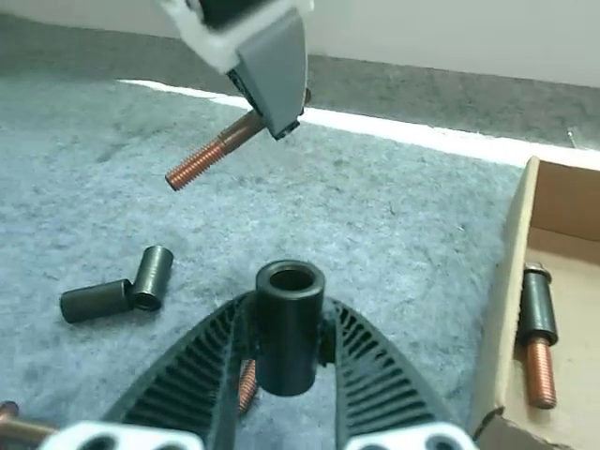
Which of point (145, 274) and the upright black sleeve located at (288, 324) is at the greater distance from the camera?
Point (145, 274) is farther.
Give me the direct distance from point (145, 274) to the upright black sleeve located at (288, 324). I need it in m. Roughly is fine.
approx 0.15 m
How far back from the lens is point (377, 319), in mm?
About 227 mm from the camera.
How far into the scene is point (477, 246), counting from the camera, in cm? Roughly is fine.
26 cm or so.
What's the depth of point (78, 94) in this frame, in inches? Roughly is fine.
About 17 in from the camera.
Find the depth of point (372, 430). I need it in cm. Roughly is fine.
Close to 8 cm.
